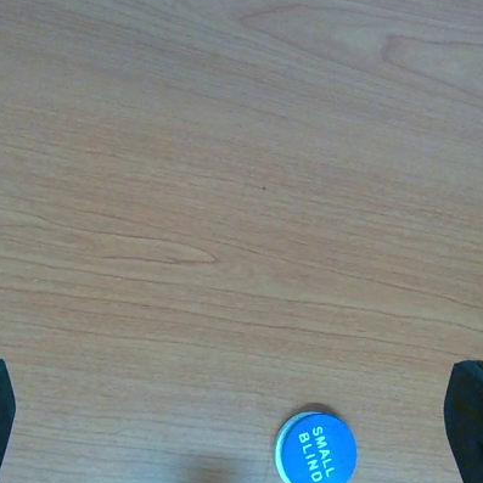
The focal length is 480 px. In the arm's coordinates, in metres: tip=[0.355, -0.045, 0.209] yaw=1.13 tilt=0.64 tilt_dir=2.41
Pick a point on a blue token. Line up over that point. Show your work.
Blue token: pixel (315, 443)
Where the gripper would land: (160, 332)
Gap right in the image ≈ 0.094 m
Gap up in the image ≈ -0.065 m
Image right, in the arm's axes = (cos(yaw), sin(yaw)) = (cos(1.13), sin(1.13)) = (0.427, 0.904)
Image up, in the arm's axes = (-sin(yaw), cos(yaw)) = (-0.904, 0.427)
Move = gap right × image right + gap up × image up = 0.094 × (0.427, 0.904) + (-0.065) × (-0.904, 0.427) = (0.099, 0.057) m
Goal = tip + move = (0.355, -0.045) + (0.099, 0.057) = (0.454, 0.012) m
Length of the move = √(0.099² + 0.057²) = 0.114 m
Lined up before the move (within 0.02 m)? 0.114 ≥ 0.02, so no
